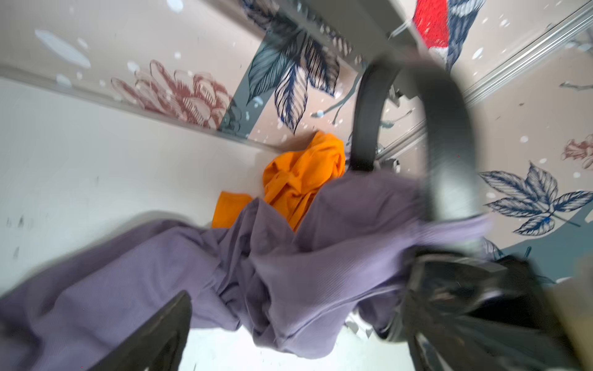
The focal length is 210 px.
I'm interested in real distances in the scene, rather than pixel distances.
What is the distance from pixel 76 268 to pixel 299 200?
0.39m

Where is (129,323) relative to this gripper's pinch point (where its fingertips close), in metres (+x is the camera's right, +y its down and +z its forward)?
(-0.193, 0.105, 0.148)

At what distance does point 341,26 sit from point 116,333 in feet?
1.42

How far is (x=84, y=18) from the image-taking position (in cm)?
32.1

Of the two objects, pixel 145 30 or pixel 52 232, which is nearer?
pixel 52 232

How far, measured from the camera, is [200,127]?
1.714 feet

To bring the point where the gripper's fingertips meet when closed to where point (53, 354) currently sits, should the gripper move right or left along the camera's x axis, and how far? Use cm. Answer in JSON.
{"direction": "left", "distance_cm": 23.1}

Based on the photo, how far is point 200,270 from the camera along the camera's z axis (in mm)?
318

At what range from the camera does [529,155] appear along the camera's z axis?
0.56 m

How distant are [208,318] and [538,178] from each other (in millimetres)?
817

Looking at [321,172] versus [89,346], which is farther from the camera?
[321,172]

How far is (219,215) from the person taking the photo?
420 mm

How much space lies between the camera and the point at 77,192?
0.999ft

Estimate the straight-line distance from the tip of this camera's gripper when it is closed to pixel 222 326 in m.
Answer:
0.29

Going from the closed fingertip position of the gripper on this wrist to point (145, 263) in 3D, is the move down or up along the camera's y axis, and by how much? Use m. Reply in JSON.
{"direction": "down", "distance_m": 0.052}

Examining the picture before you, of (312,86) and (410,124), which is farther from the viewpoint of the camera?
(410,124)

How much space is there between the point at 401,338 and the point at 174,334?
6.47 inches

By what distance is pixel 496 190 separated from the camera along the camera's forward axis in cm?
60.0

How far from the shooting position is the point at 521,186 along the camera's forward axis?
22.09 inches

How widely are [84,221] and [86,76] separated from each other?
0.26 meters

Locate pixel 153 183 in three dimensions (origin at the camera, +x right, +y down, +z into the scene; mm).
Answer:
(-255, 4, 376)

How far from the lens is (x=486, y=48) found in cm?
56.3

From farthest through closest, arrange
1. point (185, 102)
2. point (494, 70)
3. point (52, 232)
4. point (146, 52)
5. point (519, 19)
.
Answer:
point (494, 70) → point (519, 19) → point (185, 102) → point (146, 52) → point (52, 232)

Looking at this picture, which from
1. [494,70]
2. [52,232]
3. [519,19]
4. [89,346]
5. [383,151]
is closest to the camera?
[89,346]

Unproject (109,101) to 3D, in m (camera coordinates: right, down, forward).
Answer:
(-0.369, -0.149, 0.413)

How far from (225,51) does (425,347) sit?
49.2 centimetres

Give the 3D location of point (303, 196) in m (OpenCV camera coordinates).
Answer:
(0.021, 0.035, 0.535)
